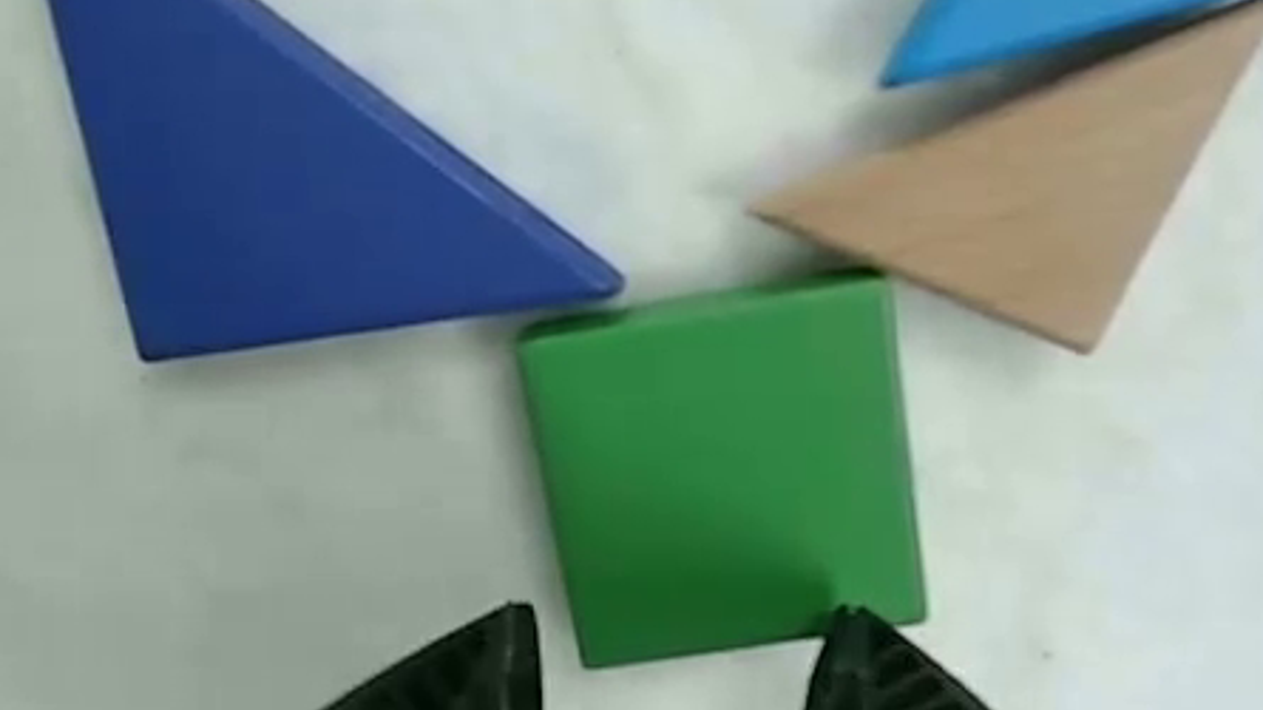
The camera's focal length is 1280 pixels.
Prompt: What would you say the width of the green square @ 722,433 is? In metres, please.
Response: ~0.035 m

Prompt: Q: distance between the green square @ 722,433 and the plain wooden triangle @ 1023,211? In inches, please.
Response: ~1.3 in

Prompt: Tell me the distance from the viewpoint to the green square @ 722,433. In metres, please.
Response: ~0.121 m

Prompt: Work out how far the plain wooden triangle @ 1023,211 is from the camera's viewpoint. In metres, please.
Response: ~0.113 m

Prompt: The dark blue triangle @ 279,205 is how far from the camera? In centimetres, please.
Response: ~11.8 cm

